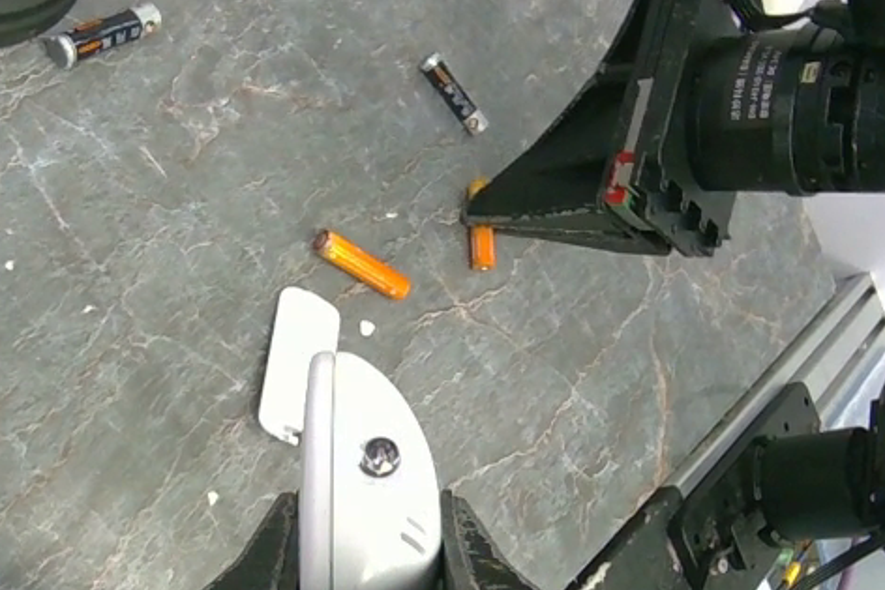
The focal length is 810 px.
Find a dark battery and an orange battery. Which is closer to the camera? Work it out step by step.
Dark battery: at (434, 70), depth: about 37.4 cm
Orange battery: at (374, 272), depth: about 32.5 cm
Comparison: 32.5 < 37.4
Closer: orange battery
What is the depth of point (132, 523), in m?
0.25
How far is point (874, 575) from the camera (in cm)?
59.2
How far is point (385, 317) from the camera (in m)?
0.34
